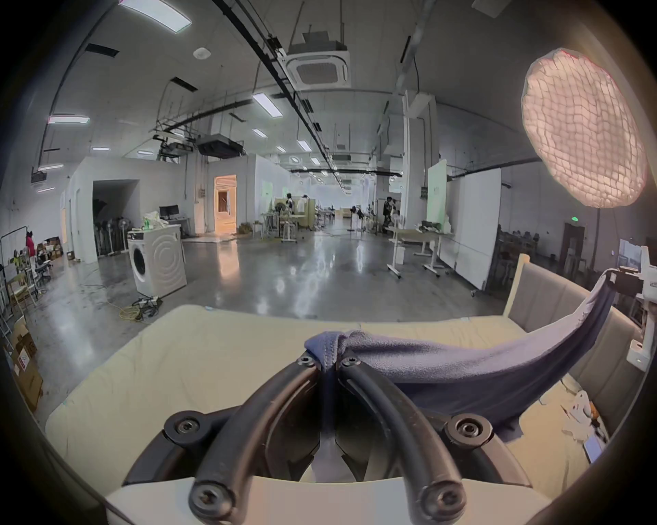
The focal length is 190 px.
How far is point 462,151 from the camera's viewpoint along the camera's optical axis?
5.038 meters

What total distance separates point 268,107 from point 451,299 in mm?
5107

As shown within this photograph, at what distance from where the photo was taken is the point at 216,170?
5.904 metres

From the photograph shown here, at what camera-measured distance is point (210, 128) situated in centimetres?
496.9

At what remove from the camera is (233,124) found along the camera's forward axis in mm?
5234

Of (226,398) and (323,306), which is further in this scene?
(323,306)

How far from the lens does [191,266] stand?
3101mm

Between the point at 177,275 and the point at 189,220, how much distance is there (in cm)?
516.1

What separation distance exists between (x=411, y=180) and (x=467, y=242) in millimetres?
3160

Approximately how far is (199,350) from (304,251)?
3.827m

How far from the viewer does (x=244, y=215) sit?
628.7cm

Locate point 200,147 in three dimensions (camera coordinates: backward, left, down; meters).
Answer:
(-4.829, 4.294, -3.881)

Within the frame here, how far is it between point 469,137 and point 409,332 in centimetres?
772.4

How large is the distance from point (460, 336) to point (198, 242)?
21.244ft

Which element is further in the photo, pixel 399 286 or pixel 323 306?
pixel 399 286

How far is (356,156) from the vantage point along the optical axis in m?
6.514

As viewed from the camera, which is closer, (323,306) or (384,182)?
(323,306)

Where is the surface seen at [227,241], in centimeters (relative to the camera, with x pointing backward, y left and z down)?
(-537.7, 308.5, -67.4)

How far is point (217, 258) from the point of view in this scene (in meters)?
3.608

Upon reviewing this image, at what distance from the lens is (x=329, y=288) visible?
2516 millimetres

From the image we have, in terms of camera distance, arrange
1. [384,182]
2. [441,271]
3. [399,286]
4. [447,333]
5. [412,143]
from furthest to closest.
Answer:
1. [384,182]
2. [412,143]
3. [441,271]
4. [399,286]
5. [447,333]

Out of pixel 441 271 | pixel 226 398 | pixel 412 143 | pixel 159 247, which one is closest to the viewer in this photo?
pixel 226 398

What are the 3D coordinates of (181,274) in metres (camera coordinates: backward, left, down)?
(-2.099, 1.951, 0.150)
